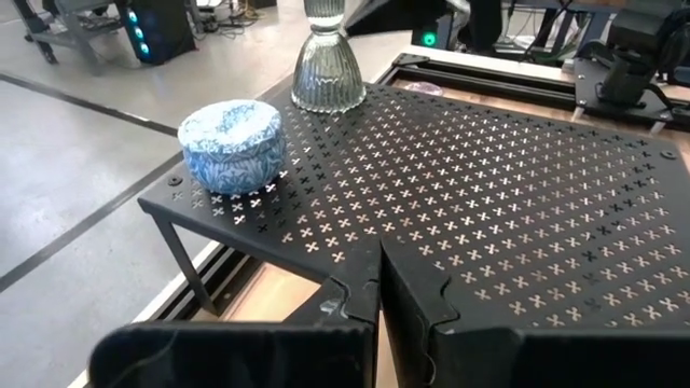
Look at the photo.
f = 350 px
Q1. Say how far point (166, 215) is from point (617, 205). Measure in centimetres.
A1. Just about 27.6 cm.

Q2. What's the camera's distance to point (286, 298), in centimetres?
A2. 31.5 cm from the camera.

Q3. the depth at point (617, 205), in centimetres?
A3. Roughly 21.2 cm.

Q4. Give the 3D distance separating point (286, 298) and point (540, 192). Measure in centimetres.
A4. About 22.2 cm, straight-line.

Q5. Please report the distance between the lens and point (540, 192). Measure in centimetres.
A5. The depth is 22.0 cm.

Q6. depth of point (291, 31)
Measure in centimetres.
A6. Close to 350.8 cm.

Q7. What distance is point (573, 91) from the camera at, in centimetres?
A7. 60.3 cm or so.

